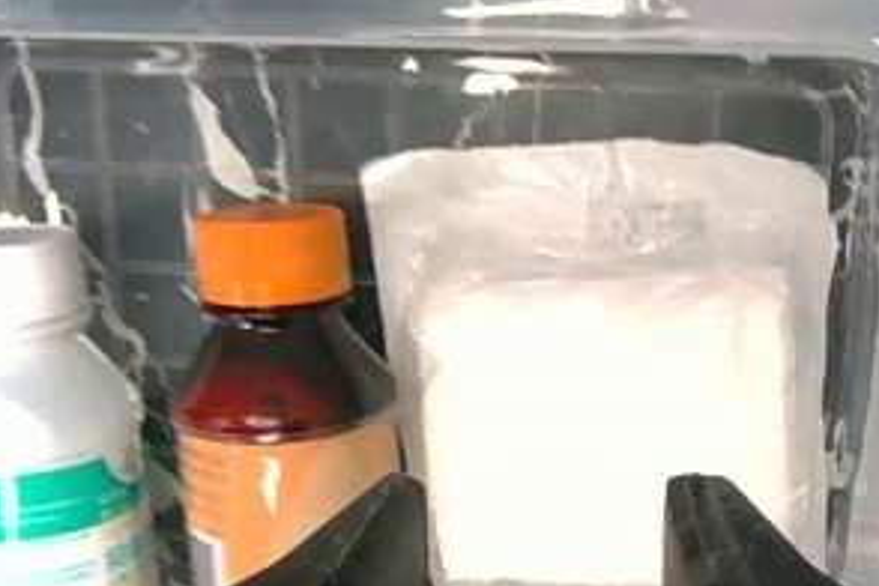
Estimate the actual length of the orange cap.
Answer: It's about 1.1 in long.
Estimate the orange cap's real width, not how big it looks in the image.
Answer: 0.7 in
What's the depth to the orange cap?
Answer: Roughly 8.6 in.
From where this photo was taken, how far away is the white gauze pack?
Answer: Approximately 8.7 in.
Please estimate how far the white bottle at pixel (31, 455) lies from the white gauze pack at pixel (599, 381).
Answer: Looks like 4.5 in.
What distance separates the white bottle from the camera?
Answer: Around 9.1 in.
